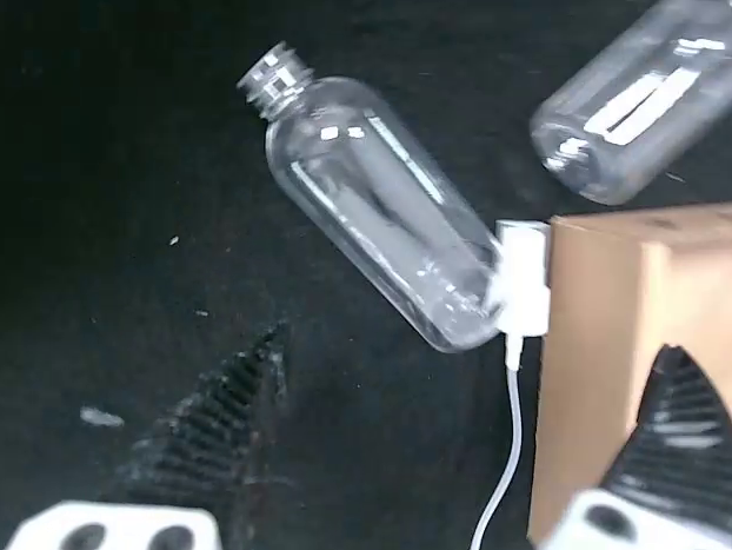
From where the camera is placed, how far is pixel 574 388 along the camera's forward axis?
0.702 feet

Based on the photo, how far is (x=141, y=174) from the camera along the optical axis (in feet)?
0.569

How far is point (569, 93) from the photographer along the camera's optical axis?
19.1 centimetres

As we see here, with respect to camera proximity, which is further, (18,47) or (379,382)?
(379,382)

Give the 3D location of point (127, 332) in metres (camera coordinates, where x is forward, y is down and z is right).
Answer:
(0.184, 0.020, -0.082)

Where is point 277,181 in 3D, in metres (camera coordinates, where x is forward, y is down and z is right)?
(0.186, -0.033, -0.031)

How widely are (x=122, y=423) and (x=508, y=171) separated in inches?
6.78

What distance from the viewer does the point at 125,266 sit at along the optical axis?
7.03 inches

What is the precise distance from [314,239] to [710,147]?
17.9 cm

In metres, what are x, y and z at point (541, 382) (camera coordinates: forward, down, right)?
(0.236, 0.047, 0.077)

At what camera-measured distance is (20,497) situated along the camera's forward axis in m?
0.187

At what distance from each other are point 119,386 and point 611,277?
0.580ft

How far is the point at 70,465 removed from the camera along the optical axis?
0.621 feet

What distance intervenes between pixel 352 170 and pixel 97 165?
0.082m

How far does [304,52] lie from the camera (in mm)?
179

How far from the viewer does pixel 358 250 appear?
0.196 m

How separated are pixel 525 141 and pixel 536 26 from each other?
42mm

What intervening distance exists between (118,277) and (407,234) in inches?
3.97

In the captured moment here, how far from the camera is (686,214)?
223 mm
